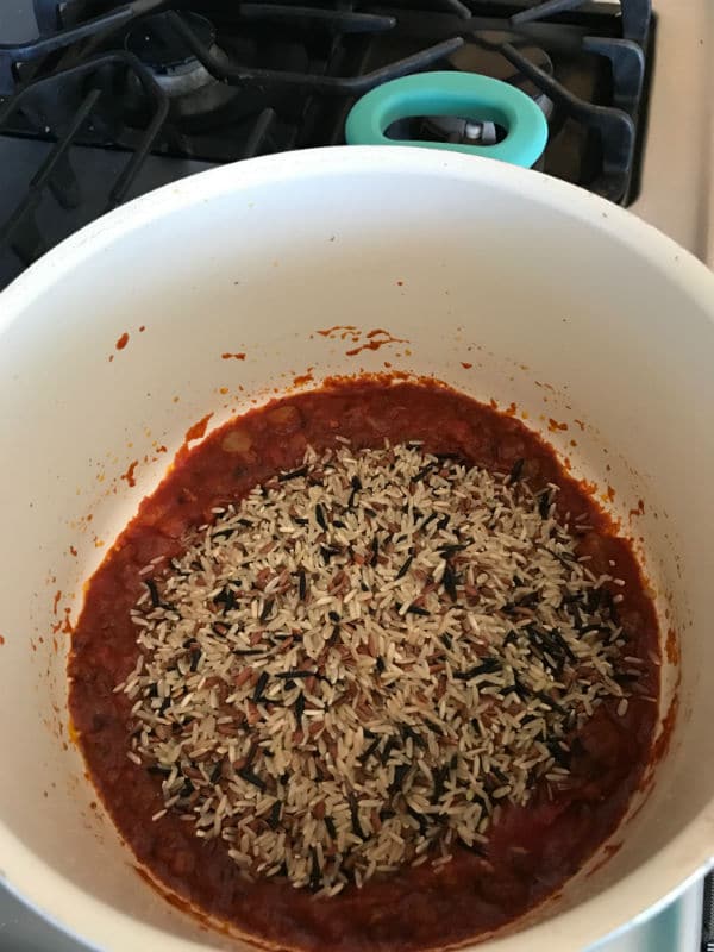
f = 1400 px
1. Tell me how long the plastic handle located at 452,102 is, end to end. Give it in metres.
0.091 meters
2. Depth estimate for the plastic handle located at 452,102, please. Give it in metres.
0.668 meters
